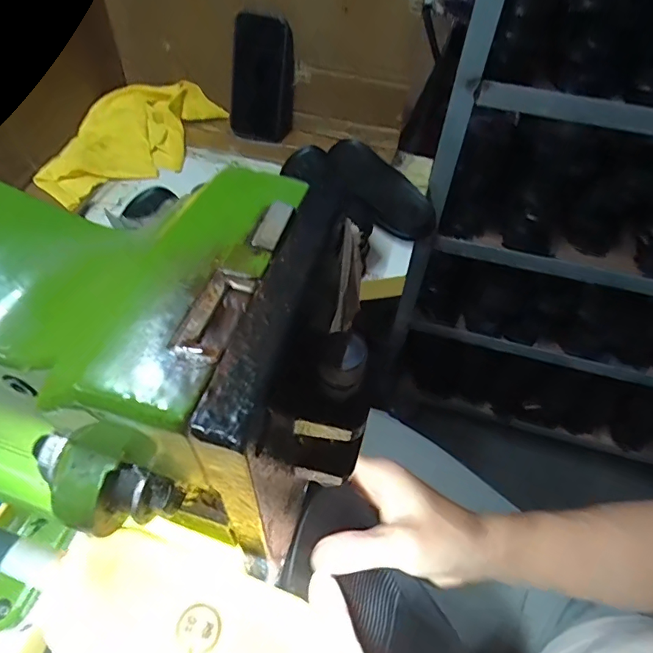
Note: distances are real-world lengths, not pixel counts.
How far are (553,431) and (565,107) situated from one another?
79.0cm

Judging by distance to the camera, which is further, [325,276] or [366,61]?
[366,61]

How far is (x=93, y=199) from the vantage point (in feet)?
2.23

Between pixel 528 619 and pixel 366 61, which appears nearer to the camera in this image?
pixel 528 619

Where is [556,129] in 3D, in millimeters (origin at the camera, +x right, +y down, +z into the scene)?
(307, -263, 641)

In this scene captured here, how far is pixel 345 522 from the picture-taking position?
0.29m

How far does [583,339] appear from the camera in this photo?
0.88 metres

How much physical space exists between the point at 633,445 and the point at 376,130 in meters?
0.90

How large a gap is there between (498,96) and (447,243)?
238mm

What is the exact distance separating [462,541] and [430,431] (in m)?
1.03

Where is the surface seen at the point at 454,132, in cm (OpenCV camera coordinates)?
(18.4, -28.0, 69.2)

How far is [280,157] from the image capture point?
30.04 inches

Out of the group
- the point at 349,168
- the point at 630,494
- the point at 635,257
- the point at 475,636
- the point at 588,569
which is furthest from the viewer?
the point at 630,494

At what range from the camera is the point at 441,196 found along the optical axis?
764 mm

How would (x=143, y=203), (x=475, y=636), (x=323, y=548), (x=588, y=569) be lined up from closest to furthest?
(x=323, y=548), (x=588, y=569), (x=475, y=636), (x=143, y=203)

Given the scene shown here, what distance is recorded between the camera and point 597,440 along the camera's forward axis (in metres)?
1.11

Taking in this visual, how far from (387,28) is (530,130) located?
0.814 ft

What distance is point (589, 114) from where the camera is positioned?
0.59 meters

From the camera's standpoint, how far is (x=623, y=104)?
1.842 feet

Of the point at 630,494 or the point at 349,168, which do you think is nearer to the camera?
the point at 349,168

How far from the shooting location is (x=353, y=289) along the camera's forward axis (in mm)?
137

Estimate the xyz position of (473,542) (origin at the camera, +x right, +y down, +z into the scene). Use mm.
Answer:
(89, 131, 291)

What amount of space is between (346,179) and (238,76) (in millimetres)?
267
